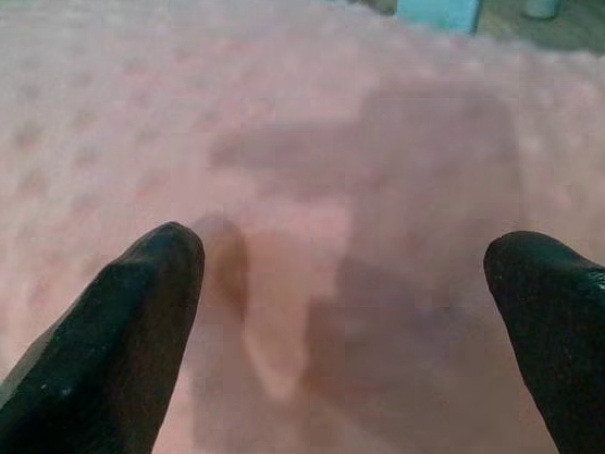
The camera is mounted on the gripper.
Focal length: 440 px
* **Euclidean point (x=264, y=185)–point (x=370, y=217) (metres):** 0.032
* **depth to point (x=264, y=185) (metres):** 0.130
* **sensor-to-point (x=447, y=238) distance (metres):** 0.120
* **point (x=128, y=69) or point (x=581, y=172) farther away:** point (x=128, y=69)
* **est. distance point (x=447, y=238) to point (x=581, y=172) (metres):** 0.058
* **camera-to-point (x=222, y=407) distance (metres):** 0.109
